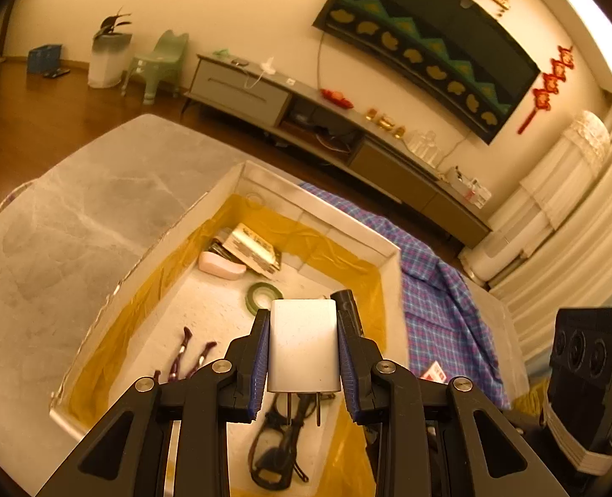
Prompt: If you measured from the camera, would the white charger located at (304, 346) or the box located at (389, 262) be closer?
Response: the white charger

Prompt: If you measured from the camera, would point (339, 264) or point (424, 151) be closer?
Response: point (339, 264)

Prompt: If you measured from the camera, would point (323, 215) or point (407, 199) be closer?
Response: point (323, 215)

